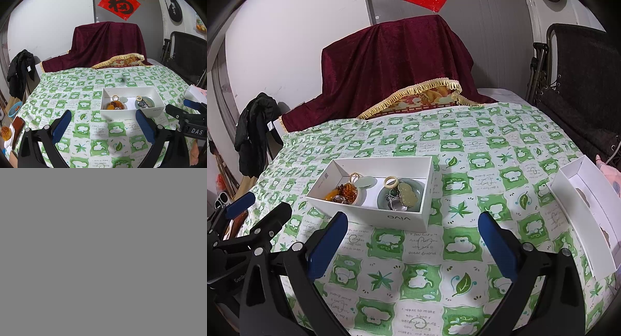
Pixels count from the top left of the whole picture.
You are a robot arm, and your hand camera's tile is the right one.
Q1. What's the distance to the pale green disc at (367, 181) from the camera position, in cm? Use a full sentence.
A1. Looking through the camera, the pale green disc at (367, 181) is about 26.7 centimetres away.

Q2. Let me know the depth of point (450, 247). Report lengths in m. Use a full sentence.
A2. The range from the camera to point (450, 247) is 0.162 metres.

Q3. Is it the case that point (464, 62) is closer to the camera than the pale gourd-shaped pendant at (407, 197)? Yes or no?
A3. no

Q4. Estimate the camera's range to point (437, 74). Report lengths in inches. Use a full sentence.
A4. The estimated depth of point (437, 74) from the camera is 15.4 inches.

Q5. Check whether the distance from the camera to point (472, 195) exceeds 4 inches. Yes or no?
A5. yes

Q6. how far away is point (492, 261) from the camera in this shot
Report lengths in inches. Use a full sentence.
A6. From where the picture was taken, point (492, 261) is about 5.4 inches away.

